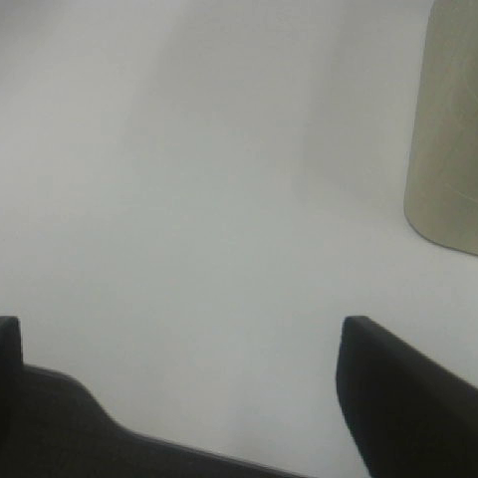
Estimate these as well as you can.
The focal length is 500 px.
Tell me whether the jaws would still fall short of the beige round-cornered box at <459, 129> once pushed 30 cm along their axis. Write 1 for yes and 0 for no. 0
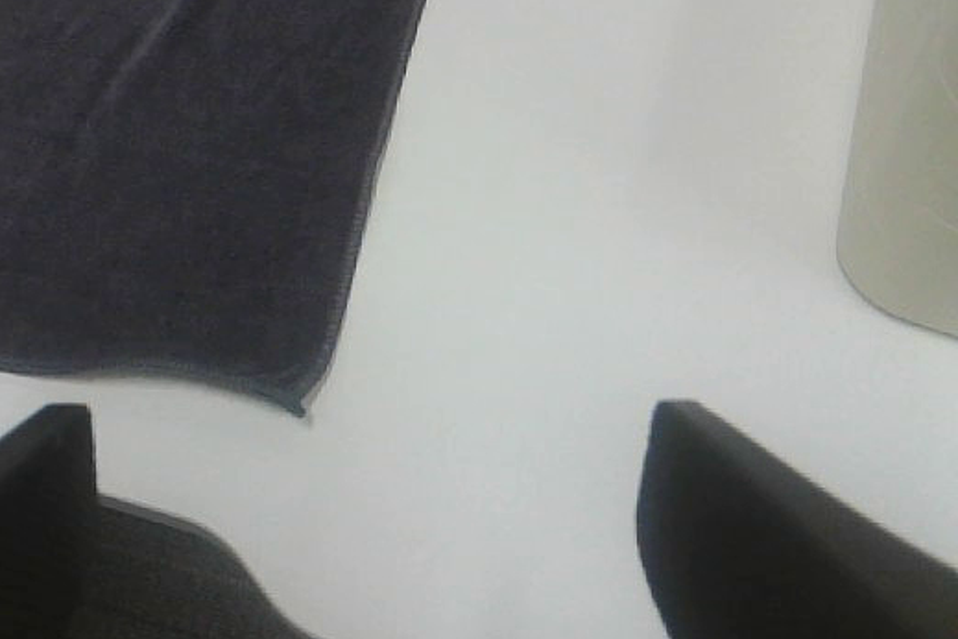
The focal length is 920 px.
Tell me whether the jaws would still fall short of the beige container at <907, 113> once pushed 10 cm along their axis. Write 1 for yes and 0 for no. 1
